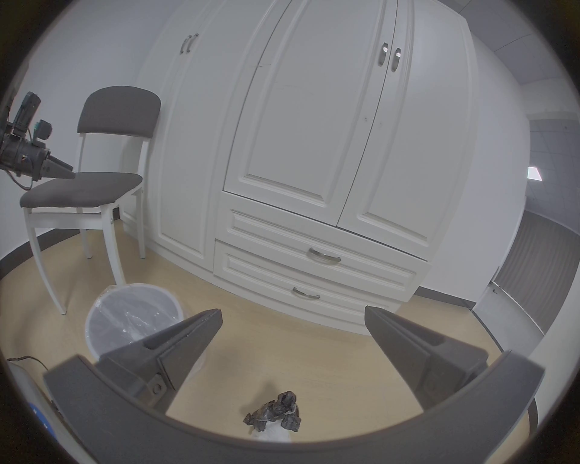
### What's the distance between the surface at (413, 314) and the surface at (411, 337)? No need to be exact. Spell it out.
One hundred twenty-four centimetres

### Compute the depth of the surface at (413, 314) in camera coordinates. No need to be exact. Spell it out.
Eighty-four centimetres

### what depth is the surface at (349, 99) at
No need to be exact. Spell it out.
Thirty-five centimetres

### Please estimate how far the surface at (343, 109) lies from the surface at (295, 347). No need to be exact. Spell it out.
Eighty-two centimetres

